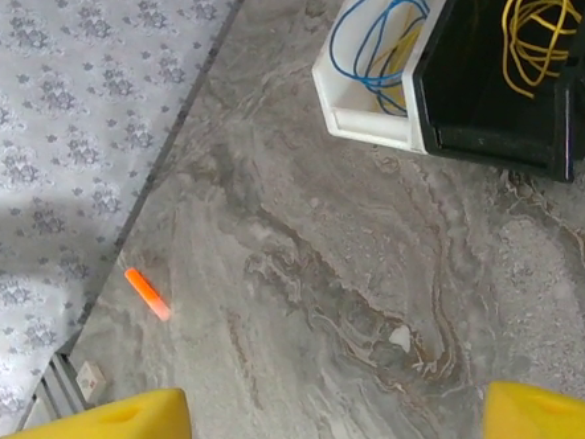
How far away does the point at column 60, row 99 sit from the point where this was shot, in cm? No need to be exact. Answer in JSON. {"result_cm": 76}
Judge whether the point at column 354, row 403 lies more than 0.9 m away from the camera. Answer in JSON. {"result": false}
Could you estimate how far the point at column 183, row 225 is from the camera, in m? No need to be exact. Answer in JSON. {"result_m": 0.70}
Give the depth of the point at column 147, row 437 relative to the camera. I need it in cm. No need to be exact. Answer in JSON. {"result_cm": 8}
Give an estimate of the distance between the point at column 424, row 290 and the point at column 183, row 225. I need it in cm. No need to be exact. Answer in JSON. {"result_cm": 39}
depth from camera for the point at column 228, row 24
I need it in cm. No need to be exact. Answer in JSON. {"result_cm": 87}
